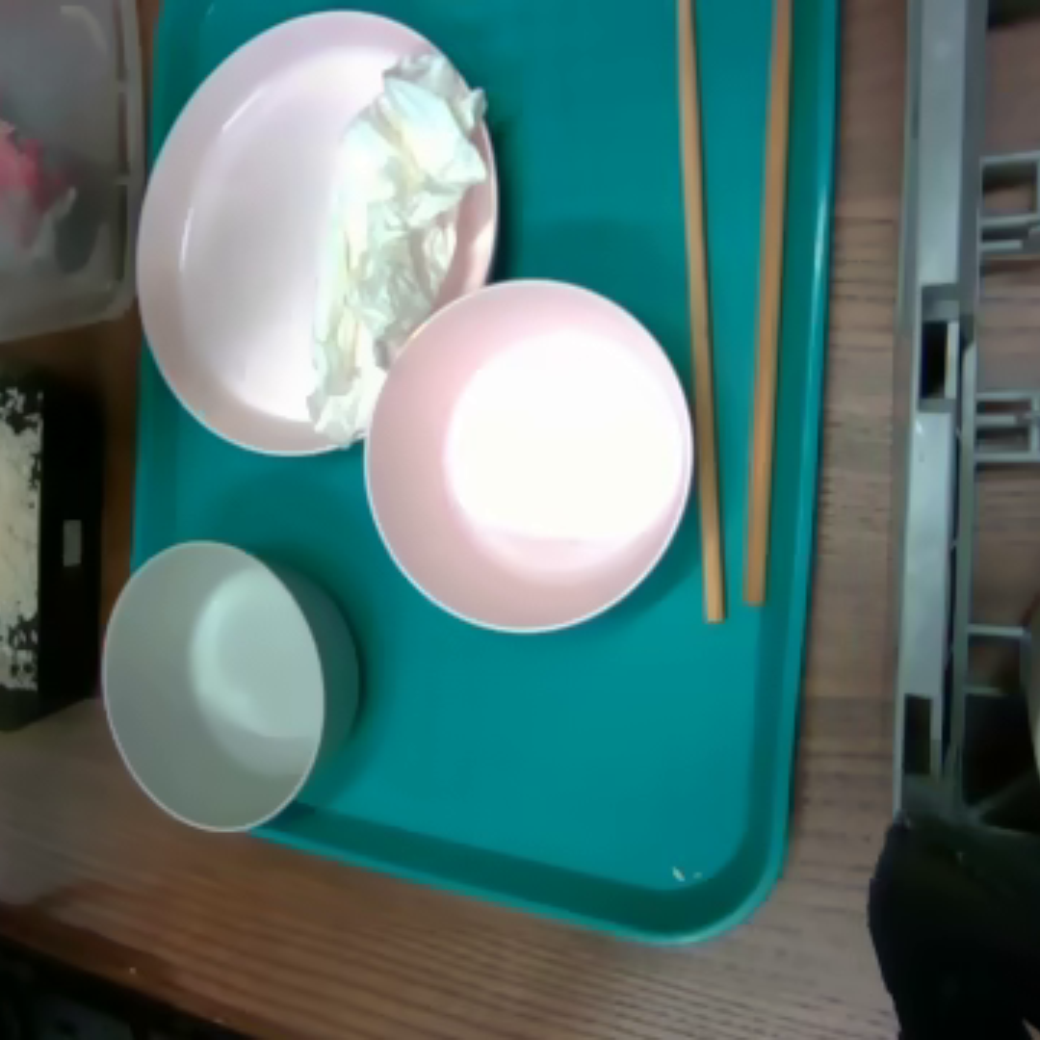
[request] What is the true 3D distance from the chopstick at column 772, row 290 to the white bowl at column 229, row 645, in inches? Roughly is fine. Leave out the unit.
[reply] 11
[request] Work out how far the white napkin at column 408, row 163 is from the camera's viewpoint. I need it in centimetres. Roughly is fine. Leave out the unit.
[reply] 35
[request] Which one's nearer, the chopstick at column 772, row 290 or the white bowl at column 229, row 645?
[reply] chopstick
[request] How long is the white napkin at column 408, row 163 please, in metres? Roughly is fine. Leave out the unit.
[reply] 0.15
